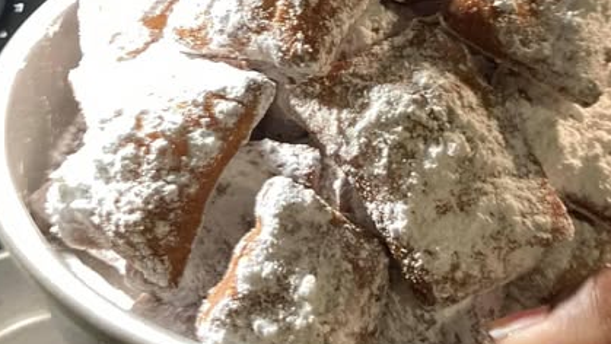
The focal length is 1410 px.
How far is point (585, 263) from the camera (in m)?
0.435
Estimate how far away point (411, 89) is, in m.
0.428
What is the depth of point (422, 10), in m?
0.469
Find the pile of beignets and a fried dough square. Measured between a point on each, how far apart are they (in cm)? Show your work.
Pile of beignets: at (360, 92), depth ≈ 43.0 cm
Fried dough square: at (433, 163), depth ≈ 41.6 cm
Gap in the image plane ≈ 2.9 cm
Depth gap = 43.0 - 41.6 = 1.4 cm
Distance = √(gap in the image plane² + depth gap²) = √(2.9² + 1.4²) = 3.2 cm
